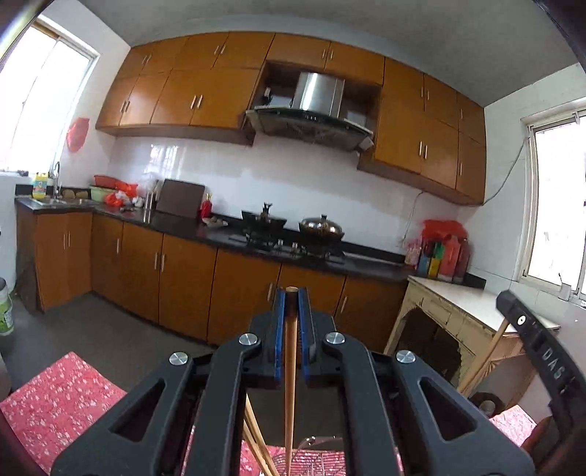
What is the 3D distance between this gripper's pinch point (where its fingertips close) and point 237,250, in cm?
111.4

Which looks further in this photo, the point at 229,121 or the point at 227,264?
the point at 229,121

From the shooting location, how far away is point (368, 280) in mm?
1215

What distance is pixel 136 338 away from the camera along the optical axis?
1.065 metres

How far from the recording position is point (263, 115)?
1.282 meters

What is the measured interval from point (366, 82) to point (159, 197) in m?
1.869

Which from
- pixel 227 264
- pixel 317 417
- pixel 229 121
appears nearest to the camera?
pixel 317 417

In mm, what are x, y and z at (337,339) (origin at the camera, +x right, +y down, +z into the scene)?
(16, 37, 75)

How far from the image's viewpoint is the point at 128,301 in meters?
1.254

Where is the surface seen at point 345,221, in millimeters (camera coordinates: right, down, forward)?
(414, -130, 1734)

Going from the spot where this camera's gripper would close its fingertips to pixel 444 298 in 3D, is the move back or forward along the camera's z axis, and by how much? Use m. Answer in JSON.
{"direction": "forward", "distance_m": 0.664}

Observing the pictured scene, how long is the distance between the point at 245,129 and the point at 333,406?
1813mm

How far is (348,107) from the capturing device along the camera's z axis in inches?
64.58

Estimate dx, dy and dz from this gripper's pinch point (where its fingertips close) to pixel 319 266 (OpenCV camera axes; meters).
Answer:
(0.148, 0.119, 1.081)

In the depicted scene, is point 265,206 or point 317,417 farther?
point 265,206

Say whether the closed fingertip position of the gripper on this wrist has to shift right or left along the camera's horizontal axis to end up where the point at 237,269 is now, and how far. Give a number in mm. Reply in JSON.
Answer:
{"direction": "left", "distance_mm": 303}

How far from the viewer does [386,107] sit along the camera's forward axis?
50.73 inches

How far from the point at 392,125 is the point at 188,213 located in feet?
5.410

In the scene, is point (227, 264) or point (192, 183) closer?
point (227, 264)

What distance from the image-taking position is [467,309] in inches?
25.66

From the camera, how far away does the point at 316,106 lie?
134.9cm

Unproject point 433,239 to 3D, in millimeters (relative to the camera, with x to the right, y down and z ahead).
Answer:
(1155, 14, 1594)

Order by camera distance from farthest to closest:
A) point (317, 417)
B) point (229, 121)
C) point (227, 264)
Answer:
point (229, 121) → point (227, 264) → point (317, 417)

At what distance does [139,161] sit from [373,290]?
7.312 ft

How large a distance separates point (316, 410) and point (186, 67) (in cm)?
247.5

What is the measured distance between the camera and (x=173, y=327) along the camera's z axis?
1.268m

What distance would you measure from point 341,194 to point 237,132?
901 millimetres
